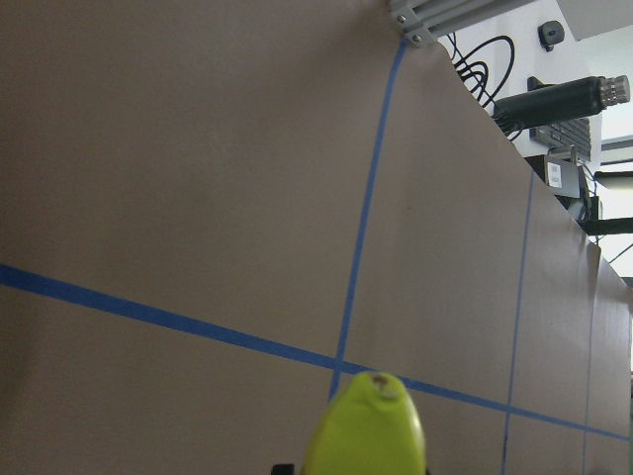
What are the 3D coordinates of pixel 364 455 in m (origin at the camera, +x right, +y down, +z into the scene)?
(0.014, 0.061, 0.131)

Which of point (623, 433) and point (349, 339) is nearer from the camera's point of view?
point (349, 339)

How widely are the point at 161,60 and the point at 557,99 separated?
79.1 cm

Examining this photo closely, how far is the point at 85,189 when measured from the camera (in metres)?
0.279

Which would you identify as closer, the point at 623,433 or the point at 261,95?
the point at 261,95

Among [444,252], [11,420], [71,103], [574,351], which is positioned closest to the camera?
[11,420]

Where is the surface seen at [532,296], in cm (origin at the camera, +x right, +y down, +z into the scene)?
(33.6, 8.8, 71.3)

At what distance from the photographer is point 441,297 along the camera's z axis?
1.768 ft

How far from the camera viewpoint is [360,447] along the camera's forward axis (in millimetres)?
132

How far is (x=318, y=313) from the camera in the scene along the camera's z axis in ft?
1.328

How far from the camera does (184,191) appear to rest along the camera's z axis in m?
0.323

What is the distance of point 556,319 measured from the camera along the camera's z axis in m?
0.773

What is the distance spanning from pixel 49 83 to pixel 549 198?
754 mm

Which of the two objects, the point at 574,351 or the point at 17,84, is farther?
the point at 574,351

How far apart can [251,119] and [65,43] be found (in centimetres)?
13.6

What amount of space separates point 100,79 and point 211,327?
0.180 m

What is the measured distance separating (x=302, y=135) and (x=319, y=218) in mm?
75

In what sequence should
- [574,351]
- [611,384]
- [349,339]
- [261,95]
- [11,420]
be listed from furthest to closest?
1. [611,384]
2. [574,351]
3. [349,339]
4. [261,95]
5. [11,420]

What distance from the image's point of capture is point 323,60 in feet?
1.390

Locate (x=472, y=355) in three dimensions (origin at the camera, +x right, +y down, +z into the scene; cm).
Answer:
(19.7, 14.7, 58.0)

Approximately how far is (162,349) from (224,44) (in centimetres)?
23.0

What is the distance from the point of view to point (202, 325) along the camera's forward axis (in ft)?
1.074

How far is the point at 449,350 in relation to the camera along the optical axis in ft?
1.788
